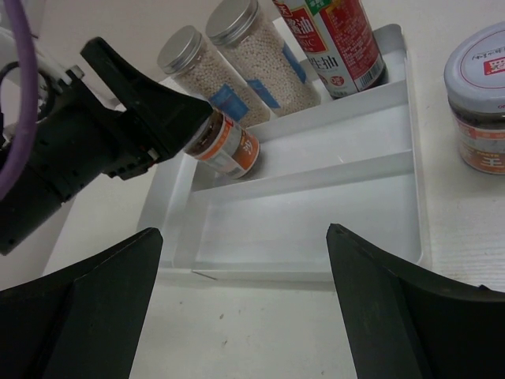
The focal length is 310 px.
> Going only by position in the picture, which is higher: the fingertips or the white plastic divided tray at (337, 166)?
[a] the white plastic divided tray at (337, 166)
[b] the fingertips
a
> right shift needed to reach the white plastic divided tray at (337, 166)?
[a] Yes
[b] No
a
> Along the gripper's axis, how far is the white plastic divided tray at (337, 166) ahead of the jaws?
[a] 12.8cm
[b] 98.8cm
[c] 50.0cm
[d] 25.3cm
a
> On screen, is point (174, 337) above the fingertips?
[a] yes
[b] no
b
